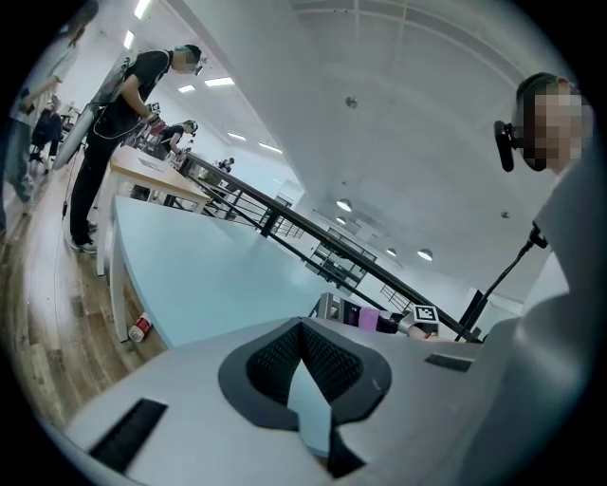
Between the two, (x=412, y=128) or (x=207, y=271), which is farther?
(x=412, y=128)

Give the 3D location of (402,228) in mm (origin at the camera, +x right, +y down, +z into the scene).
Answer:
(3417, -469, 4351)

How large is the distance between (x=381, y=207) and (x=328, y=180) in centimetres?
202.1

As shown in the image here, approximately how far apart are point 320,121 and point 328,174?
2.05m

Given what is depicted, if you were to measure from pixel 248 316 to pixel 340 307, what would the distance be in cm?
23.4

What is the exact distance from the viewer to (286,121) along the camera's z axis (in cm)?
212.5

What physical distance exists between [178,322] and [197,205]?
1.20 meters

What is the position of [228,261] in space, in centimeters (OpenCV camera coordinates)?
(-23.0, 6.0, 40.9)

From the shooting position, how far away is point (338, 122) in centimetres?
247.7

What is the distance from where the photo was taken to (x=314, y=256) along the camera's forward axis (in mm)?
7725

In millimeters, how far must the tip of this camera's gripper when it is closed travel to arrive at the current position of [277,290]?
354

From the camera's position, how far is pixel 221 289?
0.28 m

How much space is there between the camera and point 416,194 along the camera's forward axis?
9.343ft

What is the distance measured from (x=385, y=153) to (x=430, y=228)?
2.61 metres

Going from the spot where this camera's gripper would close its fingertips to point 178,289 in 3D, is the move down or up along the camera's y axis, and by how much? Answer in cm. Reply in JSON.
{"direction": "down", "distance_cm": 3.1}

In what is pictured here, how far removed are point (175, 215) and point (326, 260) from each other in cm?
732.2

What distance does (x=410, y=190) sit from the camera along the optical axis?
2903 millimetres

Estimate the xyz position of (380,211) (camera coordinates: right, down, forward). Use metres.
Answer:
(2.629, -1.042, 4.462)

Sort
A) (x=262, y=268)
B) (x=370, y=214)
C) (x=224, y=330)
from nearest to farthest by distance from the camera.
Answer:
1. (x=224, y=330)
2. (x=262, y=268)
3. (x=370, y=214)

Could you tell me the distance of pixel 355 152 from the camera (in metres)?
3.01

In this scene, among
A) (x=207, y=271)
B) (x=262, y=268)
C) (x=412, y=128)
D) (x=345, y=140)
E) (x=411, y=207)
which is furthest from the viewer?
(x=411, y=207)

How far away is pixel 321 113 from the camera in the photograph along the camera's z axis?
227.8 cm

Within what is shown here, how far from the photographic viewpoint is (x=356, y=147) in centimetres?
285.6

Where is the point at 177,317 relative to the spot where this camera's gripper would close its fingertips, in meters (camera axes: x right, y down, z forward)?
(-0.193, 0.059, 0.047)

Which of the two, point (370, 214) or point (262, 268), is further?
point (370, 214)

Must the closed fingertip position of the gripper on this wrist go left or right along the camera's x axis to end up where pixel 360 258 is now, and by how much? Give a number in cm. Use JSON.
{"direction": "right", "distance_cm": 37.9}

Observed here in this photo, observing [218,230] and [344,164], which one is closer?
[218,230]
